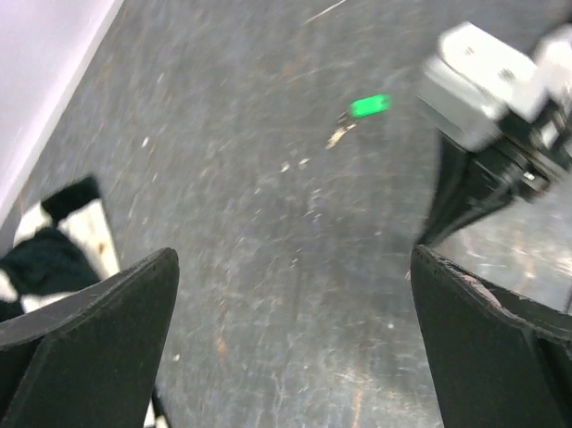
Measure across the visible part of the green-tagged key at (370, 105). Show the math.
Physical size ≈ 5.0 cm
Edge pixels: (351, 110), (389, 101)
Apparent size = √((389 − 351)² + (110 − 101)²) = 39 px
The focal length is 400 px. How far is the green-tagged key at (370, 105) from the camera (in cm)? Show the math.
Depth = focal length × physical size ÷ apparent size = 400 × 5.0 ÷ 39 = 51.3 cm
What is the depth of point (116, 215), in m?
0.535
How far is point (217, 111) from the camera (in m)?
0.543
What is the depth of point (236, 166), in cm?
52.1
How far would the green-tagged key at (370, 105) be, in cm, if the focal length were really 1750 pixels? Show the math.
Depth = focal length × physical size ÷ apparent size = 1750 × 5.0 ÷ 39 = 224.4 cm
